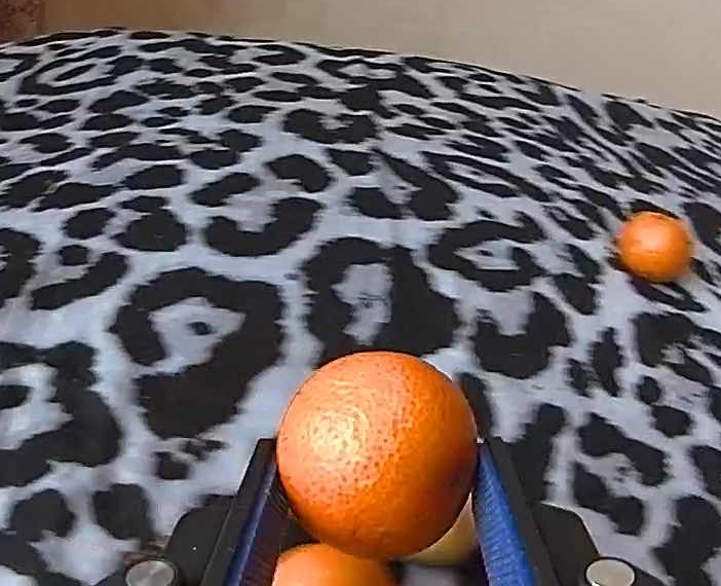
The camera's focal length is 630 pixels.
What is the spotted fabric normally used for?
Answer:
Covering a surface
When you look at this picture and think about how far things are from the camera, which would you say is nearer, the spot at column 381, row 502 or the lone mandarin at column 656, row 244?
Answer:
the spot at column 381, row 502
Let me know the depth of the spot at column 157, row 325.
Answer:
23.7 centimetres
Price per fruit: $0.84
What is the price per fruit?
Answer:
$0.84
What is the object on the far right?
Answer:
It is a small round orange fruit, like a mandarin.
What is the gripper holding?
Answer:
The gripper is holding a round orange citrus fruit.
